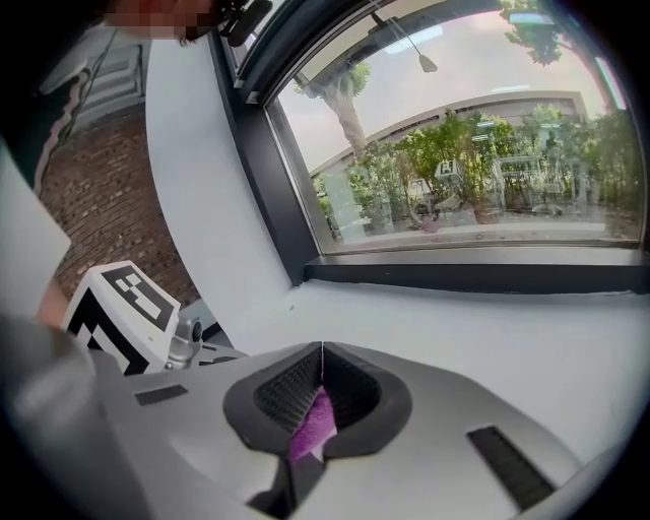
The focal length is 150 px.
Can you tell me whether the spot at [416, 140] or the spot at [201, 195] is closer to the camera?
spot at [416, 140]
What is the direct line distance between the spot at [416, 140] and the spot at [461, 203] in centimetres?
15.1
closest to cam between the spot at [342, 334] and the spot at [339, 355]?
spot at [339, 355]
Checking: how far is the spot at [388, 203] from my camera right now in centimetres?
33.0
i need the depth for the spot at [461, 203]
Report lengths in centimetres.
22.6
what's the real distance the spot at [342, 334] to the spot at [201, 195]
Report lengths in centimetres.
46.5
